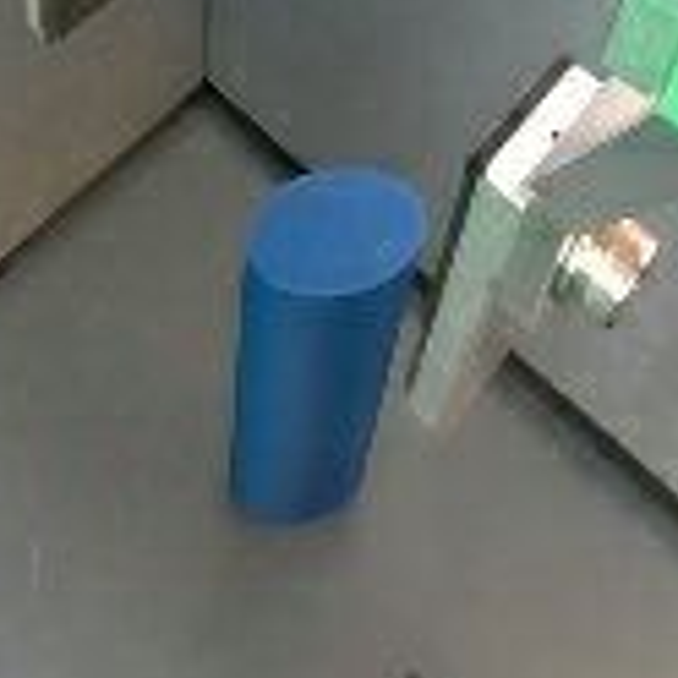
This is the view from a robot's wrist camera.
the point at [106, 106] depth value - 37 centimeters
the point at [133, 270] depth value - 36 centimeters
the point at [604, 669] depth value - 31 centimeters
